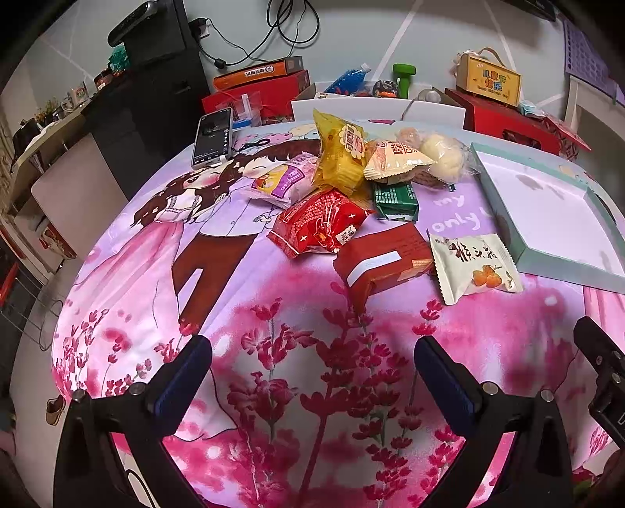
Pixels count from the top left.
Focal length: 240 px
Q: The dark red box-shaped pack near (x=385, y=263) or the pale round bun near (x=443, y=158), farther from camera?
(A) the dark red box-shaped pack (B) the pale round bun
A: (B)
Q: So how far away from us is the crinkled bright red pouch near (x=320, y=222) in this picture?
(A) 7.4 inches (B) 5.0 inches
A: (A)
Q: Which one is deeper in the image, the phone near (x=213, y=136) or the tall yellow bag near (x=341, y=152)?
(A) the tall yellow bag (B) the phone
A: (B)
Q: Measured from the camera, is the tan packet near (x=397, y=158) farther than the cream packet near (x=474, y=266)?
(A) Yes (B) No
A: (A)
